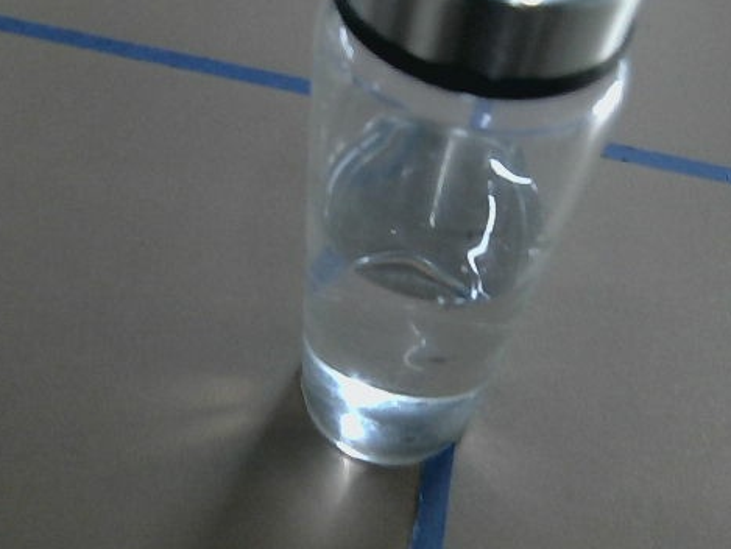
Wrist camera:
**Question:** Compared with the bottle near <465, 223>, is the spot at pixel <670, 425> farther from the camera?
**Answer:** Yep

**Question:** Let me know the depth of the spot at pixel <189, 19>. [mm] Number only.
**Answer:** 343

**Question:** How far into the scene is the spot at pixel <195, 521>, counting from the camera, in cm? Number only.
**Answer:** 21.5

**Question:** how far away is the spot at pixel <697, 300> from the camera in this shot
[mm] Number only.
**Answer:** 281

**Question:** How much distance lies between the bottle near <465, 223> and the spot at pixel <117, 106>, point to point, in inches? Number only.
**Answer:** 8.2

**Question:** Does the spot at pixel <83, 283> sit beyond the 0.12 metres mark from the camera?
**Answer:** Yep

